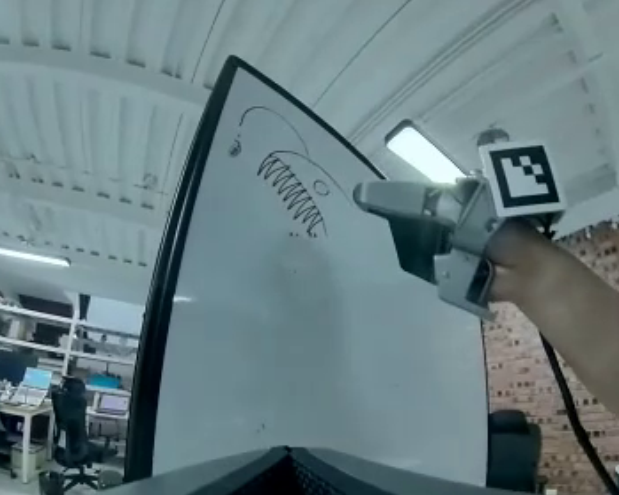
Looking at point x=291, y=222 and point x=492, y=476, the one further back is point x=492, y=476.
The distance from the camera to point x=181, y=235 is 9.5 inches.
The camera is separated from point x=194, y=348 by 8.2 inches.
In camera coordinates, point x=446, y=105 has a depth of 65.8 inches.
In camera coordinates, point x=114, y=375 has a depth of 109.0 inches.
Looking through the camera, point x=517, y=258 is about 8.3 inches away.
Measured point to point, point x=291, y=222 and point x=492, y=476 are 100.6 inches apart.
